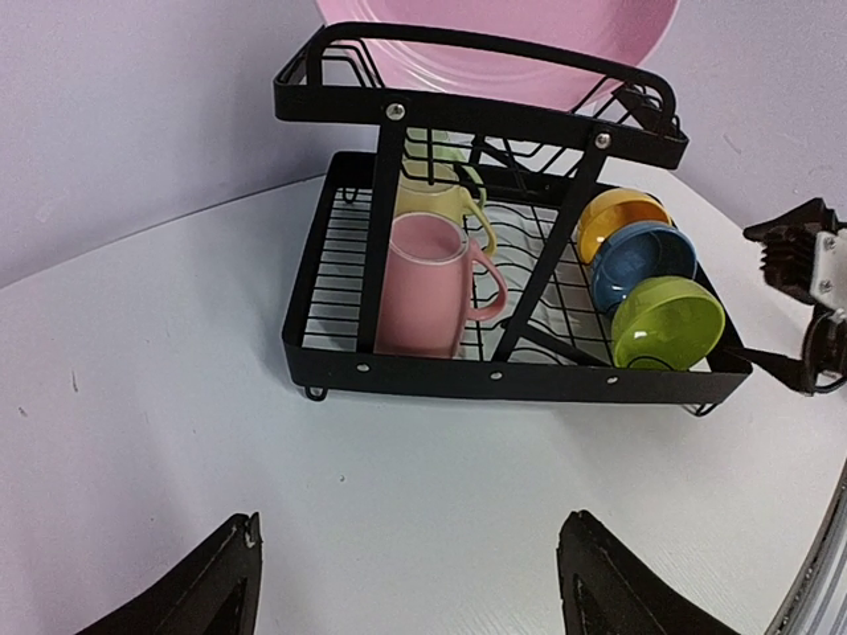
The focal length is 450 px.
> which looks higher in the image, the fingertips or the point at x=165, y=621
the fingertips
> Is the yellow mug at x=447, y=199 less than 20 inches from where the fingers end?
yep
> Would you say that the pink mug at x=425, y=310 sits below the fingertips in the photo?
nope
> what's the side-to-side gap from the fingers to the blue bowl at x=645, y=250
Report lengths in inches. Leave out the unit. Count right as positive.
+9
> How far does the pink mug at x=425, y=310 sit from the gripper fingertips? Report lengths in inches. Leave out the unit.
9
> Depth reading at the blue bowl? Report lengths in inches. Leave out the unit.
16
